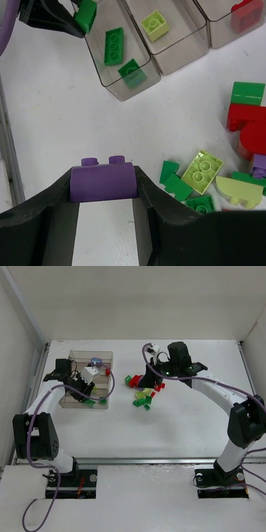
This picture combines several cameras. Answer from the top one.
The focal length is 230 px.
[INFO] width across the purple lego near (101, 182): 19 millimeters
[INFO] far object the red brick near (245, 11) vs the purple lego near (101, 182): the red brick
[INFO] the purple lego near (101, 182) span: 33 millimeters
